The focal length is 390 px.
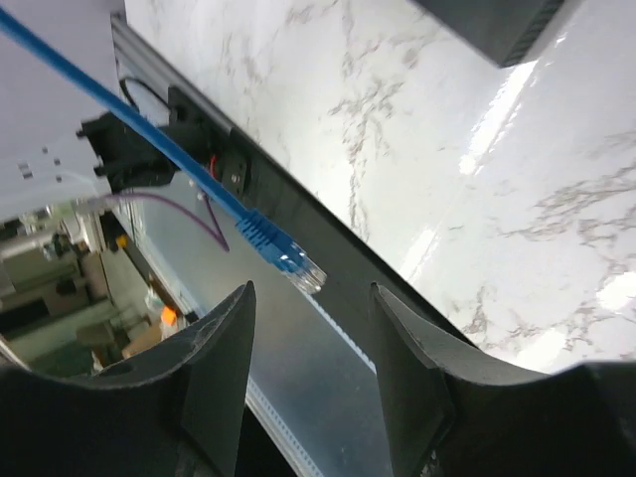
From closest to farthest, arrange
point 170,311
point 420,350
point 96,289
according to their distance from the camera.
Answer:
point 420,350, point 170,311, point 96,289

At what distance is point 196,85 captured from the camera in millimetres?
515

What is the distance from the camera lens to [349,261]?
0.41m

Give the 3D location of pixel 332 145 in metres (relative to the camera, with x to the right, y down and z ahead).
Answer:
(0.015, -0.088, 0.365)

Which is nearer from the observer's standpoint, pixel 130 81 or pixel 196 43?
pixel 196 43

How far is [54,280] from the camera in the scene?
16.721 feet

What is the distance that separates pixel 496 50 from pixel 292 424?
65.4 cm

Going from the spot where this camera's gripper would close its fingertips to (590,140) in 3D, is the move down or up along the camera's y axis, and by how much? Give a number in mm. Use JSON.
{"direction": "up", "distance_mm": 76}

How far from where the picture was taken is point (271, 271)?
53.6 cm

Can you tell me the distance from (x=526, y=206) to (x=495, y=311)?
9.0 cm

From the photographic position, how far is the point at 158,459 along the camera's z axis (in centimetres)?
6.3

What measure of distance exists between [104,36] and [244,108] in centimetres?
39.5

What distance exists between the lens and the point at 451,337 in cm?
9.2

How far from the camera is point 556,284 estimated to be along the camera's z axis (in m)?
0.26

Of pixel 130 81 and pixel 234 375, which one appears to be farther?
pixel 130 81

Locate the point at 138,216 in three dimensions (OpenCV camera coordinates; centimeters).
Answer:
(-42.5, -5.6, 92.6)

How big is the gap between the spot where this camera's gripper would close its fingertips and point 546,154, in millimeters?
179

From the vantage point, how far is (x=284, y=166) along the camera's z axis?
43.3 cm

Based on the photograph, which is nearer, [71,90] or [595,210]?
[595,210]

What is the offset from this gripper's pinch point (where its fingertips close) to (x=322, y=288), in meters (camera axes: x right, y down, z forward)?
(0.009, 0.037, 0.306)

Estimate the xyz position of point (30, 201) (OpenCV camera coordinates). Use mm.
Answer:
(-297, -40, 399)

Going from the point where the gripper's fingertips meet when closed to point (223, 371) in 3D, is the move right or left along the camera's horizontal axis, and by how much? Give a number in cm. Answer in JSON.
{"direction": "left", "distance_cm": 2.1}

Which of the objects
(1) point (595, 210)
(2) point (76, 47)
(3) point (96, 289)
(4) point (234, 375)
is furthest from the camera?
(3) point (96, 289)

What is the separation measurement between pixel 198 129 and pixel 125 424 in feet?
1.63

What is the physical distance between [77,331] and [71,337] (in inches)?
3.89

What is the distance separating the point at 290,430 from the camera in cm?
70.0

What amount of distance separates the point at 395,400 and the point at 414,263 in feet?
0.82
